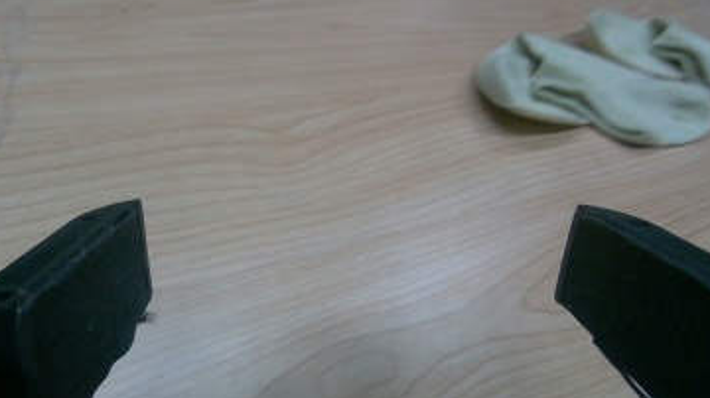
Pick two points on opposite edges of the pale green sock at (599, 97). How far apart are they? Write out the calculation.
Physical size ≈ 12.8 cm
Opposite edges: (485, 61), (704, 131)
Size in pixels = √((704 - 485)² + (131 - 61)²) = 230 px
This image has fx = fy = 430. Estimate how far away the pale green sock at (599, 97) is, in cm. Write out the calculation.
Depth = focal length · physical size / size in pixels = 430 · 12.8 / 230 = 23.9 cm
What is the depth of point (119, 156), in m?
0.184
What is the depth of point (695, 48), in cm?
30.2
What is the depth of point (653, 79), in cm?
25.7
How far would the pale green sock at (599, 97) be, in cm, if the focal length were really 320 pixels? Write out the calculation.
Depth = focal length · physical size / size in pixels = 320 · 12.8 / 230 = 17.8 cm
